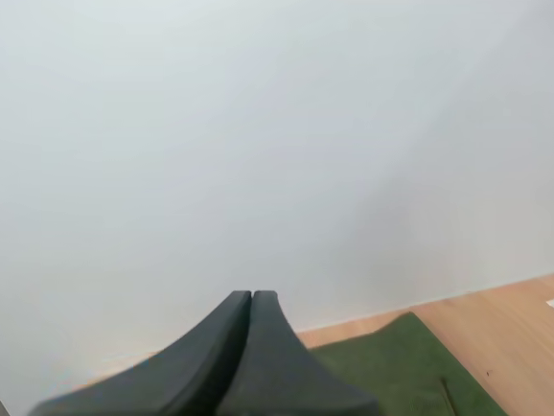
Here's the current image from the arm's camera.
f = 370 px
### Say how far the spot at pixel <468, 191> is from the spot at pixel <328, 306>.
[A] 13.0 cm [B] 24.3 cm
[B] 24.3 cm

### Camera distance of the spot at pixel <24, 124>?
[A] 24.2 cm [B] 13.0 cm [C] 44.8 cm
[C] 44.8 cm

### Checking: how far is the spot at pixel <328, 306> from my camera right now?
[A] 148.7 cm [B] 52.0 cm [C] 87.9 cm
[B] 52.0 cm

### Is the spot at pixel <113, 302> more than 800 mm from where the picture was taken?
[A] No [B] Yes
[A] No

